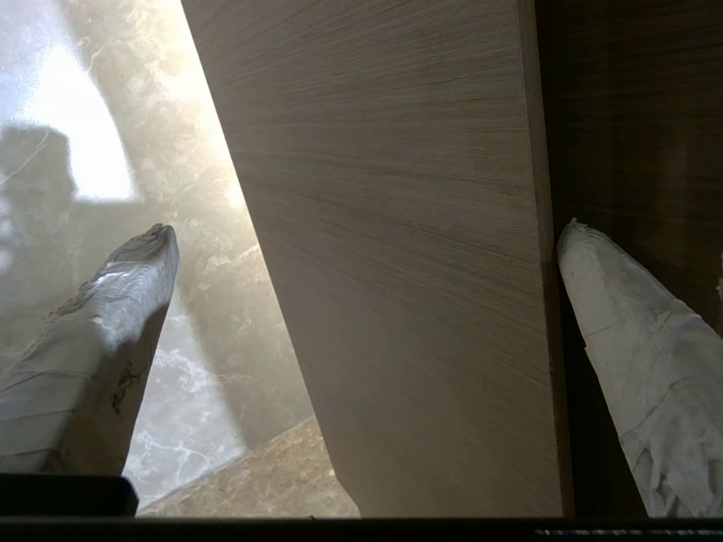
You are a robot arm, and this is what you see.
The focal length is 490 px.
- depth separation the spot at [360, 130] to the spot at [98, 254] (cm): 41.9
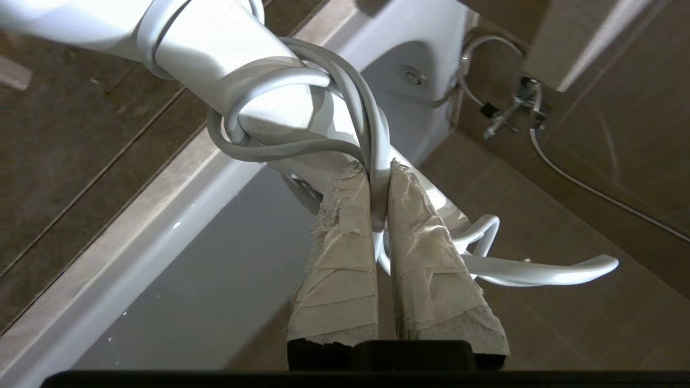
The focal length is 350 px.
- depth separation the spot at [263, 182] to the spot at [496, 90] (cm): 25.5
